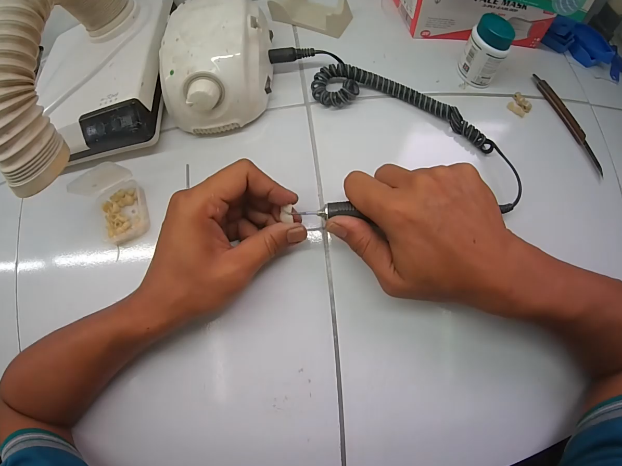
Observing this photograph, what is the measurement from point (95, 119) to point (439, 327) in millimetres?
372

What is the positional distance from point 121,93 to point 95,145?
6.1 centimetres

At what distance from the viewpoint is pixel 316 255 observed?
273 millimetres

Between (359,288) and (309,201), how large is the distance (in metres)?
0.09

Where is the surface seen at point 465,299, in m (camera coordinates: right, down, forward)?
(0.109, 0.047, 0.202)

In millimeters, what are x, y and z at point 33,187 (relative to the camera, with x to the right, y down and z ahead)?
(-202, -33, 166)

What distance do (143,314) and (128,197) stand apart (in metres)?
0.14

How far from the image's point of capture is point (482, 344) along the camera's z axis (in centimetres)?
24.6

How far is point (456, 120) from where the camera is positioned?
27.6 centimetres

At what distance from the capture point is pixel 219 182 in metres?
0.21

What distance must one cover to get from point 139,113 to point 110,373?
0.24 metres

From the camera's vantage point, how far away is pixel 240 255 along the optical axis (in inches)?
8.72

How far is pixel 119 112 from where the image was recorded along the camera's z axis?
0.24 meters

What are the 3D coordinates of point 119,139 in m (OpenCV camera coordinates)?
(-0.183, -0.091, 0.258)

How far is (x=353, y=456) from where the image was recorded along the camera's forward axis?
0.771ft

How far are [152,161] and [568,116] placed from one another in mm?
488

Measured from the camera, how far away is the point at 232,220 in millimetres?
258

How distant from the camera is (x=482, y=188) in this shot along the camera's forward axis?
0.699ft
